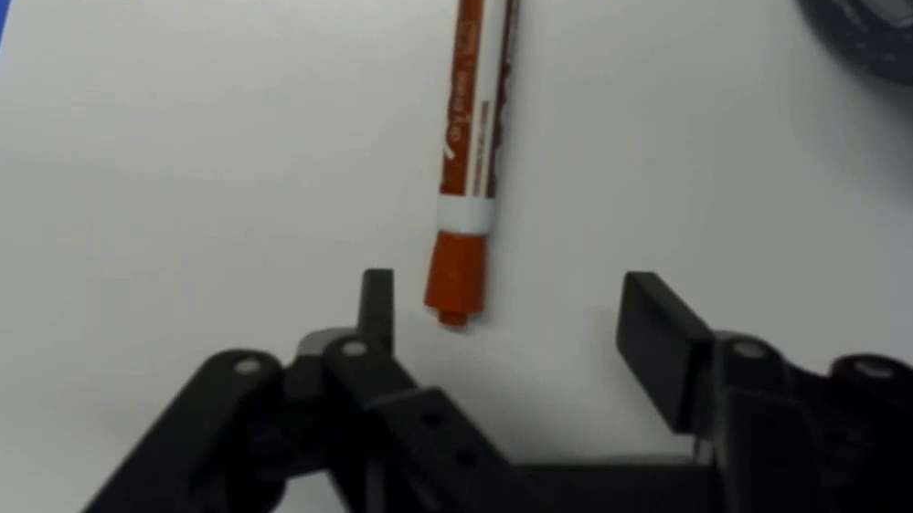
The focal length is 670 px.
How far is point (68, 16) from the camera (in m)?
0.220
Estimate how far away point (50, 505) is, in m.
0.240
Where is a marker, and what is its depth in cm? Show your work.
Position in the image: (457, 204)
Edges: (447, 112), (506, 119)
Span in the image = sqrt((506 - 447)^2 + (119 - 112)^2) = 59 px
Actual span: about 1.8 cm
Depth = focal length * actual span / span in the image = 670 * 1.8 / 59 = 20.4 cm
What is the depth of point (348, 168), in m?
0.218
